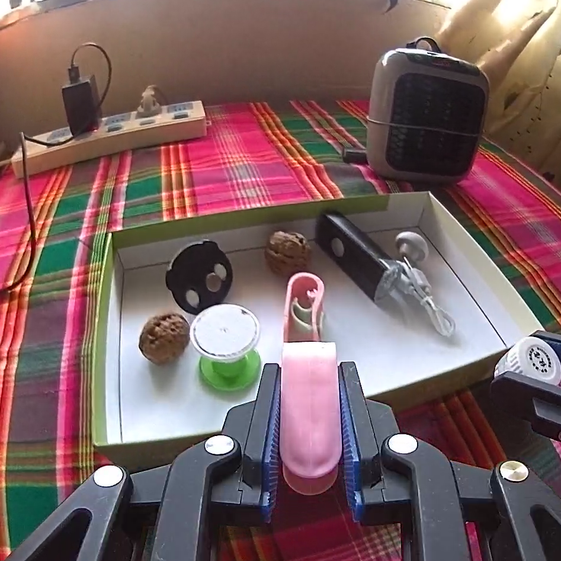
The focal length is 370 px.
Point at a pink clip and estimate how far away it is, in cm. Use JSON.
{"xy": [312, 446], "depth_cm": 9.7}
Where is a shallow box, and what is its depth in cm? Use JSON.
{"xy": [151, 411], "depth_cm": 17.0}
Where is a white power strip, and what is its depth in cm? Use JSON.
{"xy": [183, 119], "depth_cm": 38.4}
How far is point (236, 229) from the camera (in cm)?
24.8
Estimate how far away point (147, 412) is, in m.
0.170
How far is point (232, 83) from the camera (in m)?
0.514
